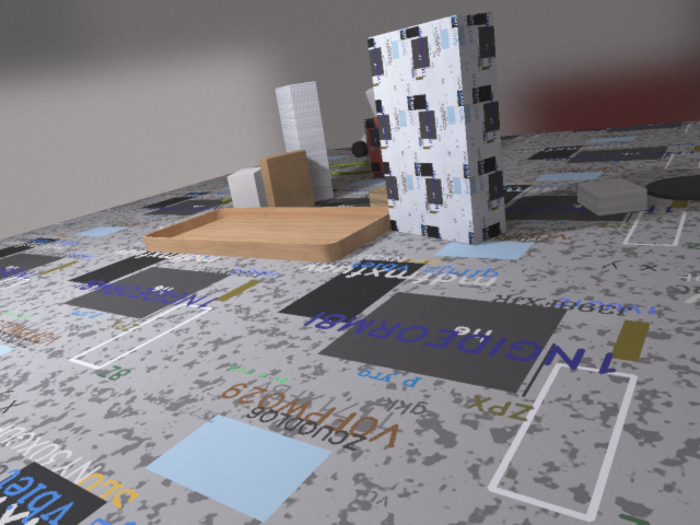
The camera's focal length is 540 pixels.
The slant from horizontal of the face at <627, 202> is 90°.
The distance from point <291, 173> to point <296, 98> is 97 millimetres.
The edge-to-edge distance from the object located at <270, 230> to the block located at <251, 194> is 27 millimetres.
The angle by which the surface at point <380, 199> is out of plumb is 0°.
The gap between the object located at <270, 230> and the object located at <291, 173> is 14 millimetres.
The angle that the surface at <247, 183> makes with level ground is 90°.
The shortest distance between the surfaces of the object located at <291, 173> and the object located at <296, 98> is 6 millimetres.
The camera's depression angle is 18°.
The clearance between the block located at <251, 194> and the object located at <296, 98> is 38 millimetres.
